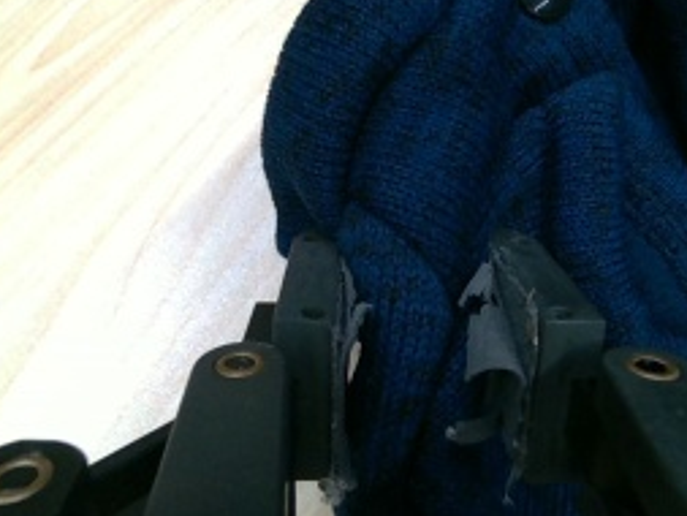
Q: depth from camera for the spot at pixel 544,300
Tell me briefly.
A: Estimated at 7.6 cm.
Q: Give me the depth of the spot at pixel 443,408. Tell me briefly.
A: About 9.0 cm from the camera.
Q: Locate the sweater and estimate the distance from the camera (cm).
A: 601,150, 9.5 cm
